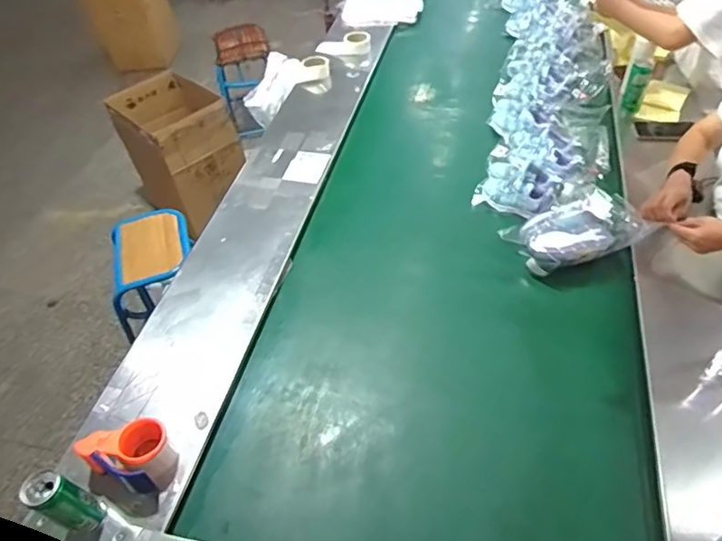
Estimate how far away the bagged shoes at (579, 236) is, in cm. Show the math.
Edges: (499, 232), (658, 225)
Physical size ≈ 37.8 cm
Apparent size = sqrt((658 - 499)^2 + (232 - 225)^2) = 159 px
Focal length ≈ 520 px
Distance from the camera = focal length * physical size / apparent size = 520 * 37.8 / 159 = 123.6 cm
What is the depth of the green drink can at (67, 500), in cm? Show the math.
Edges: (24, 481), (102, 522)
Physical size ≈ 13.5 cm
Apparent size = sqrt((102 - 24)^2 + (522 - 481)^2) = 88 px
Distance from the camera = focal length * physical size / apparent size = 520 * 13.5 / 88 = 79.8 cm
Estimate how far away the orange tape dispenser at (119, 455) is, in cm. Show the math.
Edges: (75, 454), (178, 454)
Physical size ≈ 17.8 cm
Apparent size = 178 - 75 = 103 px
Distance from the camera = focal length * physical size / apparent size = 520 * 17.8 / 103 = 89.9 cm
